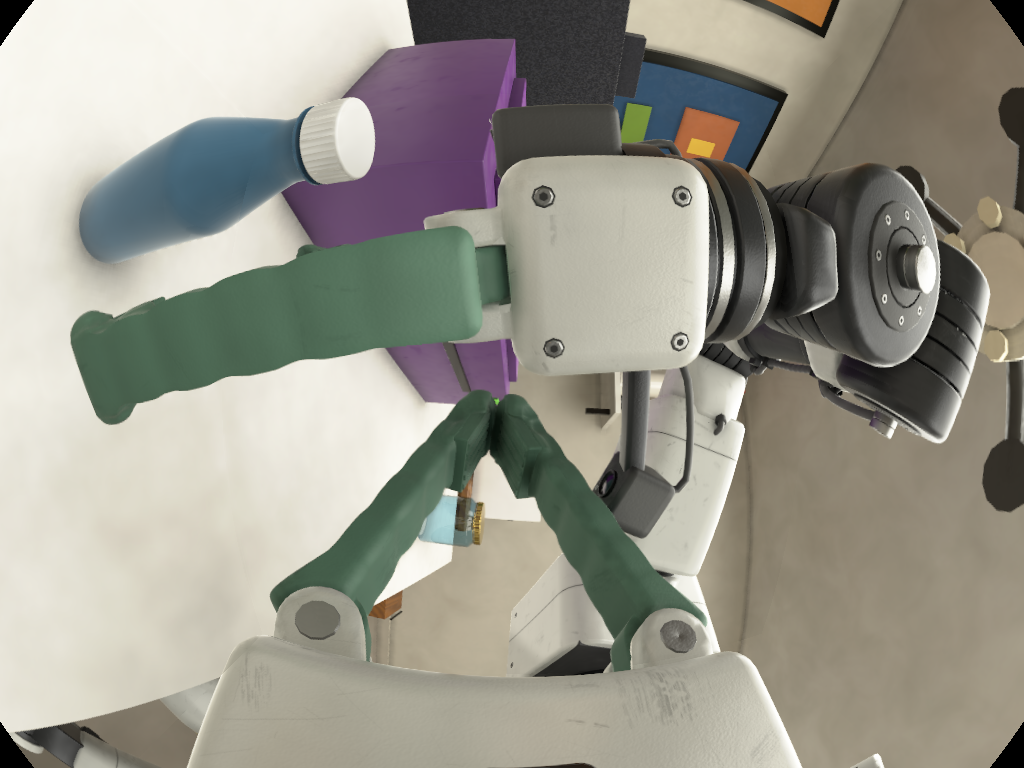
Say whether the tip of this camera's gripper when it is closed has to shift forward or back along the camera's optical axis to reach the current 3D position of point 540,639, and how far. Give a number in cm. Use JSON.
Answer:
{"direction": "forward", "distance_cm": 11.6}

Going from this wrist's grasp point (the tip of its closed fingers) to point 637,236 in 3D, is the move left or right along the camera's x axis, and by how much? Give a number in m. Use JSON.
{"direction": "right", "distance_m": 0.033}

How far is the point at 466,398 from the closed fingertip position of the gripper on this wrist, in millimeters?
23

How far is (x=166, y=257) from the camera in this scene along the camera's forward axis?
6.95 inches

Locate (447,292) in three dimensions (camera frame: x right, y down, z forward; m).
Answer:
(-0.012, -0.017, 0.065)

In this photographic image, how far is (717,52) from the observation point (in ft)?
3.97

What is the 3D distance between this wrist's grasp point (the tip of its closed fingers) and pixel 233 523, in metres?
0.30

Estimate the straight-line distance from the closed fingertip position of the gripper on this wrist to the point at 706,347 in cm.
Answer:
27.8

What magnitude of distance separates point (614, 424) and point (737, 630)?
7.063 feet

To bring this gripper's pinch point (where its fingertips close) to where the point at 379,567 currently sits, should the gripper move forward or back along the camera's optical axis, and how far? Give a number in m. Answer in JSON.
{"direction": "back", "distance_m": 0.094}

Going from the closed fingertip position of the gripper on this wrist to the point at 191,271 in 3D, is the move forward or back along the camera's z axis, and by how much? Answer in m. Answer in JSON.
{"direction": "forward", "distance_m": 0.030}

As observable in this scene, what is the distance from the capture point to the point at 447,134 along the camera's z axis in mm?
296

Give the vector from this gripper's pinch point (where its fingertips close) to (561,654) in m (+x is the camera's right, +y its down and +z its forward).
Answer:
(0.051, 0.212, 0.078)

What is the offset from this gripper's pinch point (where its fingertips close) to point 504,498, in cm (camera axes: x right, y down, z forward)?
(-2.7, 53.5, 155.2)

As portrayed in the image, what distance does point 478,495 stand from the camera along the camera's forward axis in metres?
1.74

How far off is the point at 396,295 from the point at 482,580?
2.84m

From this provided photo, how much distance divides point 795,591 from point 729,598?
684 millimetres

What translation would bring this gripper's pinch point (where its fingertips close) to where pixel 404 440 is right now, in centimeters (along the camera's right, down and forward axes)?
(-23.3, 10.9, 62.6)

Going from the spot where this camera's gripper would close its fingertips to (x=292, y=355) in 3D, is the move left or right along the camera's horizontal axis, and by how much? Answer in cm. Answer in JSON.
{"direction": "left", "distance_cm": 3.7}

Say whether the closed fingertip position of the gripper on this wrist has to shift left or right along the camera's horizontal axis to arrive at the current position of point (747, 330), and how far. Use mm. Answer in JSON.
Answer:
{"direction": "right", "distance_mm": 82}
